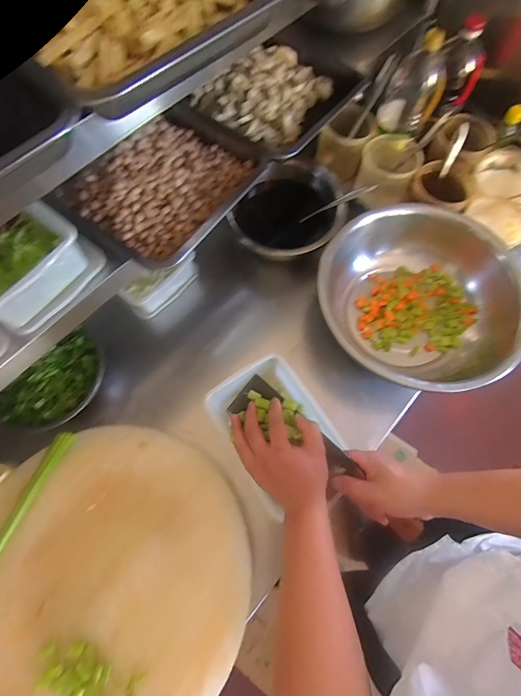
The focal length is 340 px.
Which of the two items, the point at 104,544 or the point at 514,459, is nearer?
the point at 104,544

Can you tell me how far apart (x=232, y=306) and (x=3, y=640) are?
71.3cm

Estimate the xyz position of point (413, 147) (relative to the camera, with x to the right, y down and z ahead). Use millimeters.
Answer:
(351, -460, 773)

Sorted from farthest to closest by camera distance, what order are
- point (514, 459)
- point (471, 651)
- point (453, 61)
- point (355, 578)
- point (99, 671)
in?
1. point (514, 459)
2. point (453, 61)
3. point (355, 578)
4. point (99, 671)
5. point (471, 651)

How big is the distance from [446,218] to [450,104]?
312 millimetres

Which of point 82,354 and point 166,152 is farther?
point 82,354

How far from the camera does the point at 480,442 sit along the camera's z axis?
1.613 metres

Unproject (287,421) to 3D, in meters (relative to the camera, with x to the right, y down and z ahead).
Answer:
(0.040, 0.109, 0.499)

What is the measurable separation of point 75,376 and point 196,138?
499 mm

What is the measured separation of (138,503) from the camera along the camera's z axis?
569mm

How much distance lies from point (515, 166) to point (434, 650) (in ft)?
3.278

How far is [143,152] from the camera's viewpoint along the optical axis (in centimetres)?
53.9

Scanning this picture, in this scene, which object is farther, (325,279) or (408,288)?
(408,288)

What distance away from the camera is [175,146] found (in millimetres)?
572

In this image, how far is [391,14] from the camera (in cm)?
69.5

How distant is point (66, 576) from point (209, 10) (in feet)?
2.643

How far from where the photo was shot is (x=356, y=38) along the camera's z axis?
743 mm

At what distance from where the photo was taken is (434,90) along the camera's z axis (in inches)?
28.37

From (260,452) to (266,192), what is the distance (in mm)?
606

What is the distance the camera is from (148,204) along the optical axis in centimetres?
53.9

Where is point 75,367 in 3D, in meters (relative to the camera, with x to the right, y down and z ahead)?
(-0.354, 0.037, 0.644)

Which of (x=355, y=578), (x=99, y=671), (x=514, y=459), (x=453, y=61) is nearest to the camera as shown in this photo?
(x=99, y=671)

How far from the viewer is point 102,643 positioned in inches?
20.11
